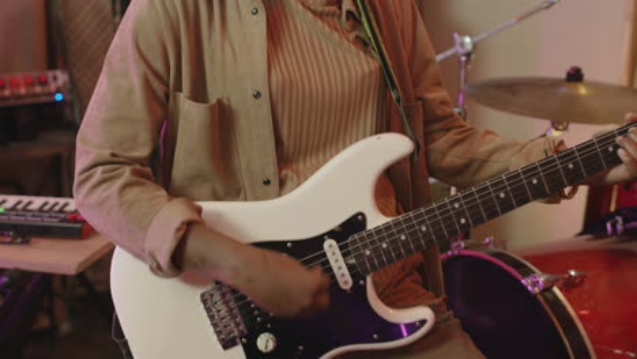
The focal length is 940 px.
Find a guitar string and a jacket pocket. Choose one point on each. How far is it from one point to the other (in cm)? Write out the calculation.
Guitar string: pixel (539, 172), depth ≈ 122.1 cm
Jacket pocket: pixel (204, 150), depth ≈ 122.0 cm
Offset in the image plane ≈ 43.4 cm
Depth offset = 122.1 - 122.0 = 0.1 cm
Straight-line distance = √(offset in the image plane² + depth offset²) = √(43.4² + 0.1²) = 43.4 cm
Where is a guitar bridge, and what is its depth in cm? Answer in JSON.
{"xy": [223, 314], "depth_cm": 119.7}
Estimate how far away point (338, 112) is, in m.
1.270
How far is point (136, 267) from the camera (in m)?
1.206
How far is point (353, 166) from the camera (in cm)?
120.6
